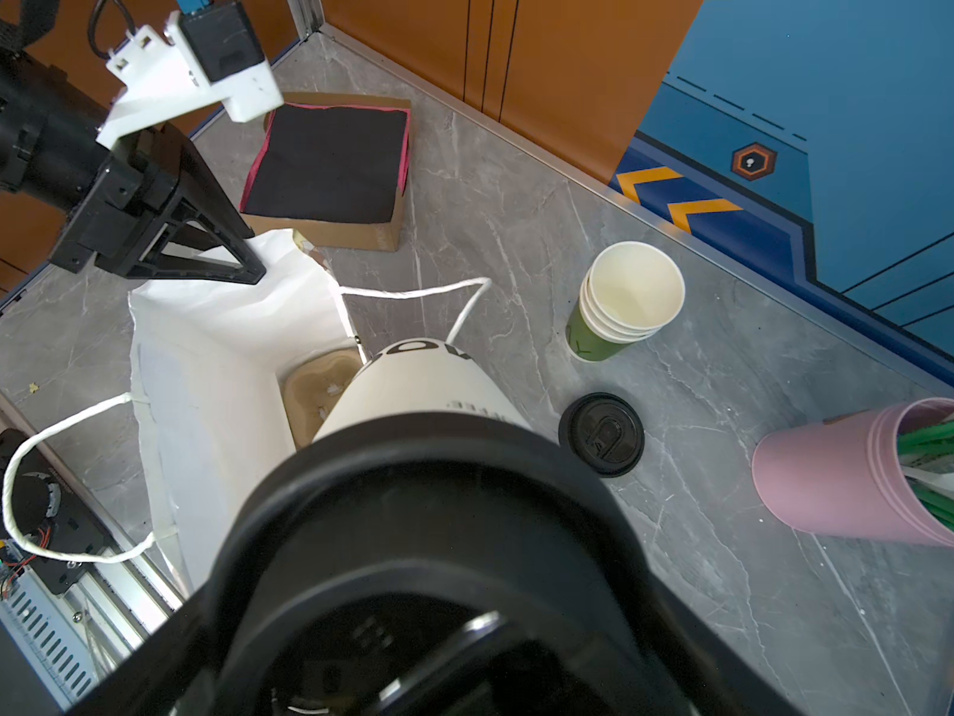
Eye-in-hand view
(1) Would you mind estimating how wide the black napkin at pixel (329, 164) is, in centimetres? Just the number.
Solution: 19.6
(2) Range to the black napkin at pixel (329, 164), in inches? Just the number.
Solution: 22.3
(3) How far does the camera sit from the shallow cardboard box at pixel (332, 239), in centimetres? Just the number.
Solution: 55.4
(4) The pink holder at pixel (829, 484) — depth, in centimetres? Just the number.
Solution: 37.4
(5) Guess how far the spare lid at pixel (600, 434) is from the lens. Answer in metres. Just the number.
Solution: 0.445
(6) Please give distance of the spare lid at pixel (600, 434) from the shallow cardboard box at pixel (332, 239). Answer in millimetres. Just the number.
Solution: 412
